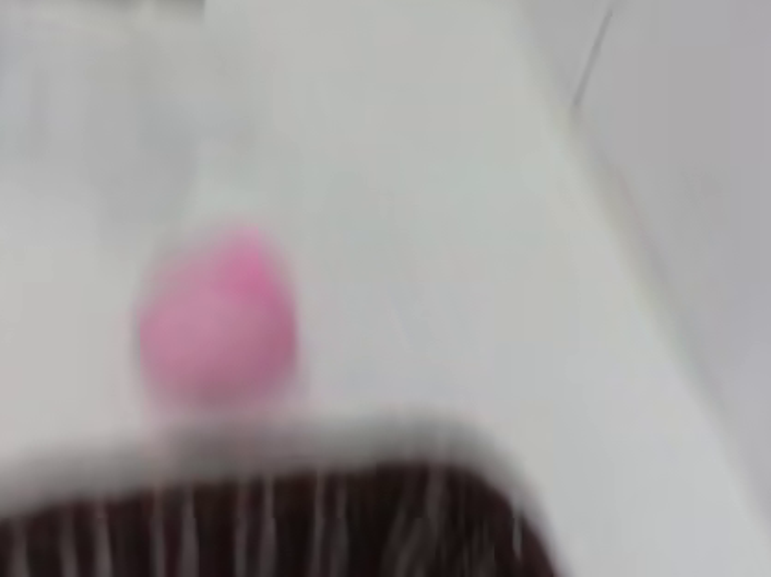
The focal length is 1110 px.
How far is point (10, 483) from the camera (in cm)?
41.8
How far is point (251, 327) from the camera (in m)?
0.473
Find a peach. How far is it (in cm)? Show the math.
Position in the image: (220, 321)
Opposite edges: (136, 326), (296, 312)
Span in the image = √((296 - 136)² + (326 - 312)²) = 161 px
True span ≈ 6.8 cm
Distance = focal length · true span / span in the image = 1110 · 6.8 / 161 = 46.9 cm
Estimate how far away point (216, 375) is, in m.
0.467
